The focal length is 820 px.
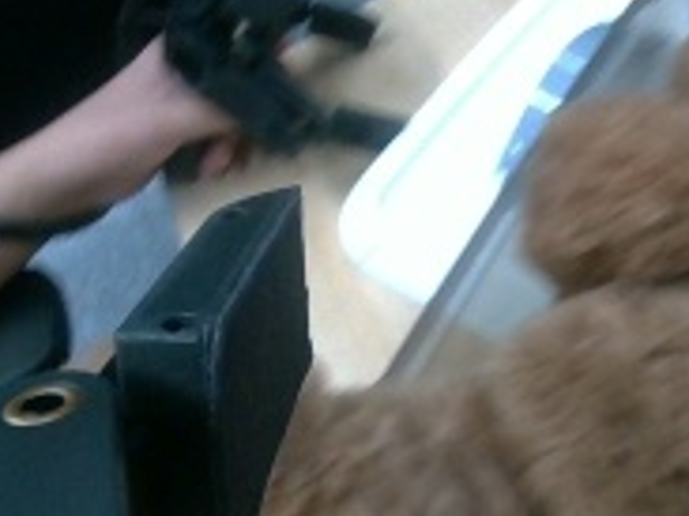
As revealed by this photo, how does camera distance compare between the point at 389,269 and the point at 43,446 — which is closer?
the point at 43,446

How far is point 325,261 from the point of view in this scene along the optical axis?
42.5 centimetres

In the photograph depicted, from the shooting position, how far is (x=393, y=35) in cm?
51.2

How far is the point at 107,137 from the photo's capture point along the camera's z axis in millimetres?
447

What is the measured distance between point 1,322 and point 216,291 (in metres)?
0.449

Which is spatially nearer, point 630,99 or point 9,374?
point 630,99

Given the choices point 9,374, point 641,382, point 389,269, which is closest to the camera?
point 641,382

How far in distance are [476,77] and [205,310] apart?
0.395 meters

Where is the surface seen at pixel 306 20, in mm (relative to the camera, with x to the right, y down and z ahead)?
(-22, -145, 498)

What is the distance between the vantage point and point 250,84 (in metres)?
0.413

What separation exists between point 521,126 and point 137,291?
3.718ft

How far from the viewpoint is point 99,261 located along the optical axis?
1546mm

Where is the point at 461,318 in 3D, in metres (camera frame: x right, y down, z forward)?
(0.032, 0.016, 0.220)

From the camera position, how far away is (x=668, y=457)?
178 millimetres

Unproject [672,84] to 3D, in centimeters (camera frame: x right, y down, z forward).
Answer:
(11.0, -5.8, 26.0)

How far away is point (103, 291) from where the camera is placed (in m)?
1.492

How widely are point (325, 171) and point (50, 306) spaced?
0.173m

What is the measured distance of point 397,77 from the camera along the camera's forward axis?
0.487 m

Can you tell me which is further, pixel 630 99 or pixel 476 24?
pixel 476 24

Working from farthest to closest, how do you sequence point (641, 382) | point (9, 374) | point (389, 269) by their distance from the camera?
1. point (9, 374)
2. point (389, 269)
3. point (641, 382)

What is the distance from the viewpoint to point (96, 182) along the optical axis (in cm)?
45.8

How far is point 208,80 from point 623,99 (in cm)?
24.5

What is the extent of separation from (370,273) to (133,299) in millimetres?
1107
